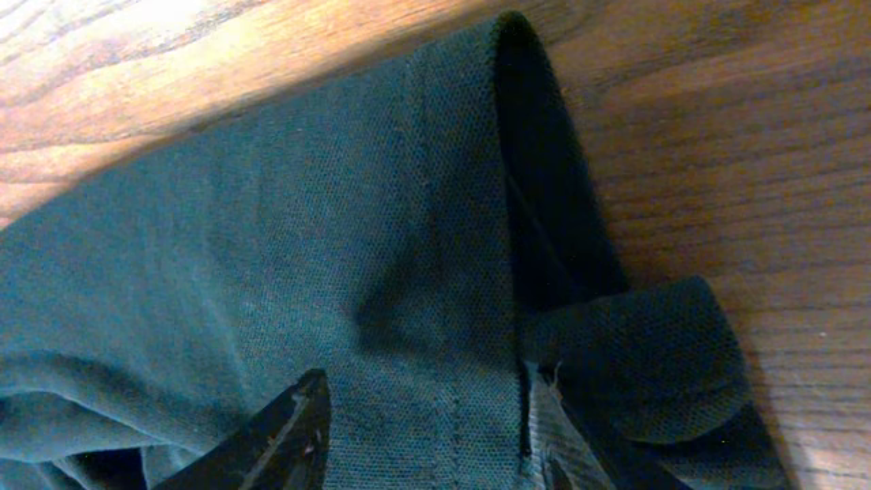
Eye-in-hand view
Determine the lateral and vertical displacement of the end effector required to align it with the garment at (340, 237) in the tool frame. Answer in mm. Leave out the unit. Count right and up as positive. (-20, 32)
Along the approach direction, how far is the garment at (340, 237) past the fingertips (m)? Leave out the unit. 0.017
